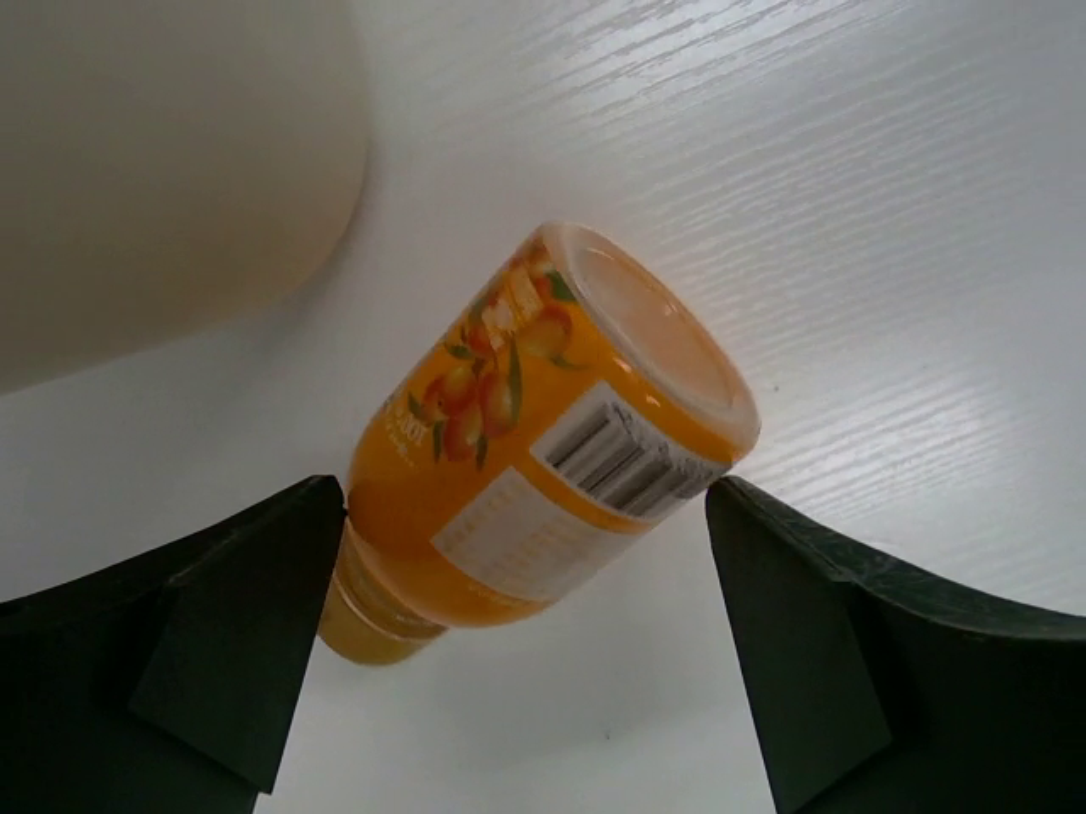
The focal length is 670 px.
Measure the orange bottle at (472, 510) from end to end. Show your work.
True size: about 12.0 cm
Edges: (335, 648), (679, 304)
Size in the image = sqrt((679 - 335)^2 + (648 - 304)^2) = 486 px
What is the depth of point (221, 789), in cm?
9.7
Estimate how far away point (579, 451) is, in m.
0.11
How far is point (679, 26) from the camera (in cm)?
15.7
